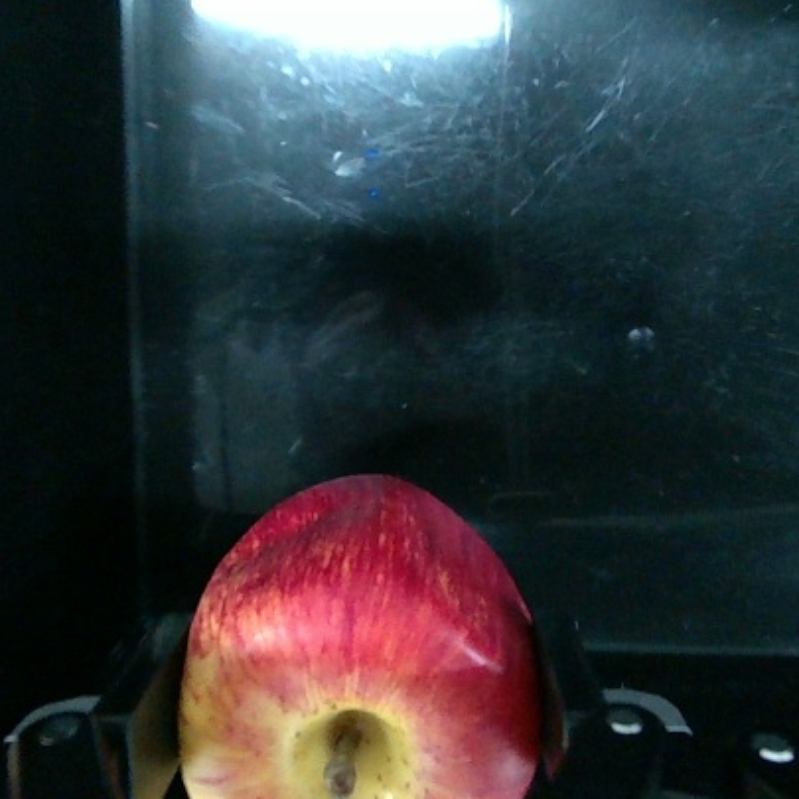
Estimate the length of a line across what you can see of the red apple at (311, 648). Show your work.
Real size ~ 6.4 cm
Opposite edges: (188, 648), (539, 648)
Size in pixels = 539 - 188 = 351 px
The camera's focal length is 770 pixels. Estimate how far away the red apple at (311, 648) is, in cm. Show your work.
Distance from the camera = focal length * real size / size in pixels = 770 * 6.4 / 351 = 14.0 cm
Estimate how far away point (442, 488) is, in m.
0.240
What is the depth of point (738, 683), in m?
0.251
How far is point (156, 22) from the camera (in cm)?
19.8
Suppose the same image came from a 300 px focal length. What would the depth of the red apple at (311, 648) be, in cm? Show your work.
Distance from the camera = focal length * real size / size in pixels = 300 * 6.4 / 351 = 5.5 cm
